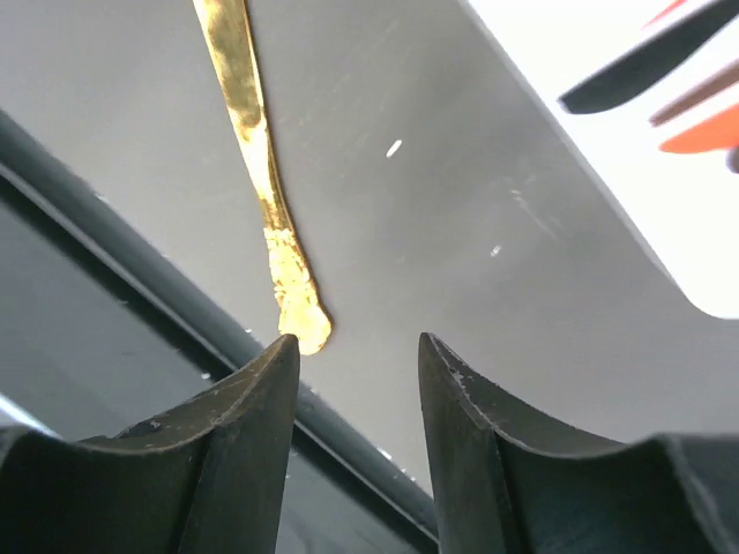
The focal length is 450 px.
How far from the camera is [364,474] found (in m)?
0.28

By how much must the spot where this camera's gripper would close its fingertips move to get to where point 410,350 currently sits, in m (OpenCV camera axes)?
(0.024, 0.014, 0.076)

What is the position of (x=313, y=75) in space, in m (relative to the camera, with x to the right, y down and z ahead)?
(-0.022, -0.080, 0.175)

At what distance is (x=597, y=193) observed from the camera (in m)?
0.18

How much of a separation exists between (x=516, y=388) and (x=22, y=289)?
0.859 feet

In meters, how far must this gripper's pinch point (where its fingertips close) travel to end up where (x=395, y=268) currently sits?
0.07

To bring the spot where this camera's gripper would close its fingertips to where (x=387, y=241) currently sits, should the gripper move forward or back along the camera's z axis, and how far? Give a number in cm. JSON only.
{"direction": "forward", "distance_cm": 5.2}

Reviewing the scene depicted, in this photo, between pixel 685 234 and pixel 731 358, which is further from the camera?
pixel 731 358

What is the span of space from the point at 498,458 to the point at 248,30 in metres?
0.17

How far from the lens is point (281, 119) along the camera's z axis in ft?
0.60

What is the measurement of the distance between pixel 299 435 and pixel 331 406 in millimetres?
36

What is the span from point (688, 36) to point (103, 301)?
27.7 centimetres

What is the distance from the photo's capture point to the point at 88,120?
0.638ft

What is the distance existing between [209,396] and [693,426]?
0.24m

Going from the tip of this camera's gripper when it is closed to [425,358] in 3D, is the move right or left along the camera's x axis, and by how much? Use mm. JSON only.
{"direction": "right", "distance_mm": 19}

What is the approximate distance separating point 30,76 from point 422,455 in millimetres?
263

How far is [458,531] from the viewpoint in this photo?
85 mm

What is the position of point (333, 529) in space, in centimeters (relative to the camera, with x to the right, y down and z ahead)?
(-2.3, 16.1, 29.1)

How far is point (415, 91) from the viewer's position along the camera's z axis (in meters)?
0.17

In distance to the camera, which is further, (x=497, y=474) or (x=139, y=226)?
(x=139, y=226)

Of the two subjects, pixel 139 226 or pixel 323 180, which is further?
pixel 139 226

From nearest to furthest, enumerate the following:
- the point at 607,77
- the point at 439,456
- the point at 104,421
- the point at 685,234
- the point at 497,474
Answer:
the point at 497,474
the point at 439,456
the point at 607,77
the point at 685,234
the point at 104,421

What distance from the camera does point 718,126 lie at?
16.2cm

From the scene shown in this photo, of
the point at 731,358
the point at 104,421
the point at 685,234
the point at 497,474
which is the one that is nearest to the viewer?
the point at 497,474

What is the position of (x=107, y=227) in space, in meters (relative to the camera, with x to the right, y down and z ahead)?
(-0.132, -0.027, 0.226)

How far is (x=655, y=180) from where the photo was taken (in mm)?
174

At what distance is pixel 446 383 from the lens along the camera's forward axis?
0.10m
